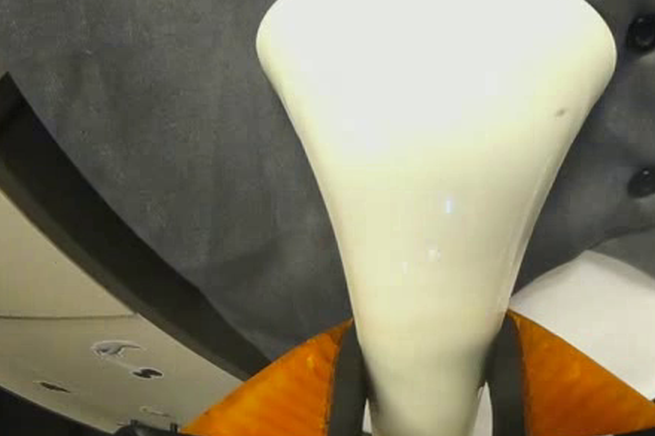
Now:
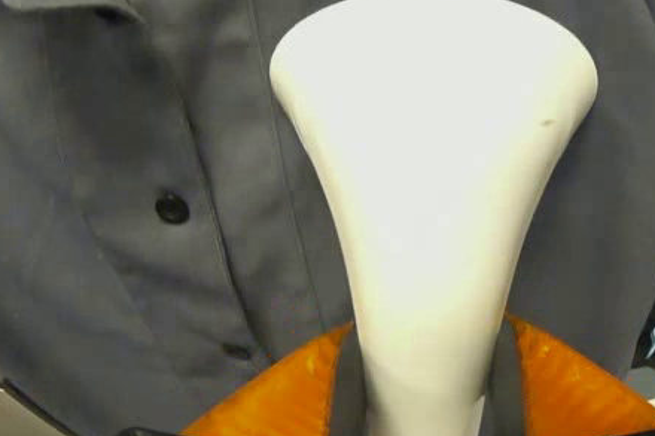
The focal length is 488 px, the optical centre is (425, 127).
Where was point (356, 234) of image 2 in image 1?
moved
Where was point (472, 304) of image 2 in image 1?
moved
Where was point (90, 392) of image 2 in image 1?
[167, 42]
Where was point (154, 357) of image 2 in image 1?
out of view
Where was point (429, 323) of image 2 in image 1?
moved
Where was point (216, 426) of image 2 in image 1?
on the gripper
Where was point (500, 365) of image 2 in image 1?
on the gripper
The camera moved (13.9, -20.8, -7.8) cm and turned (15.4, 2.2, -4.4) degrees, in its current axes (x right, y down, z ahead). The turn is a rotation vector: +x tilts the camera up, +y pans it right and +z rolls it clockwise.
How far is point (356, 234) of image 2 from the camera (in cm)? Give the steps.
Same point in image 1: it moved, so can't triangulate
Depth: about 12.7 cm
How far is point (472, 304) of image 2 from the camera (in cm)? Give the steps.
Same point in image 1: it moved, so can't triangulate
Depth: about 12.1 cm
